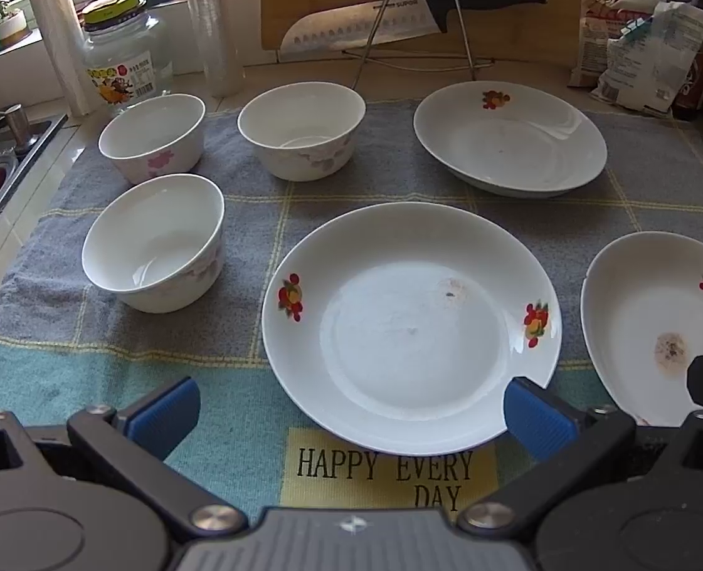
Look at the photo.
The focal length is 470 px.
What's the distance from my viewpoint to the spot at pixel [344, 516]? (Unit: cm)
6.3
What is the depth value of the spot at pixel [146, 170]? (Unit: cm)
37.6
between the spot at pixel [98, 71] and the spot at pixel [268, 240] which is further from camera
spot at pixel [98, 71]
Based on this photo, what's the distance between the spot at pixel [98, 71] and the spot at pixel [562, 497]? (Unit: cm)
57.8
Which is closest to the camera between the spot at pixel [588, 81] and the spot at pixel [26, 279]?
spot at pixel [26, 279]
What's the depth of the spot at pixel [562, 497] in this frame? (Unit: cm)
6.7
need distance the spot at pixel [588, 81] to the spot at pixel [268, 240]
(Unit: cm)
43.7
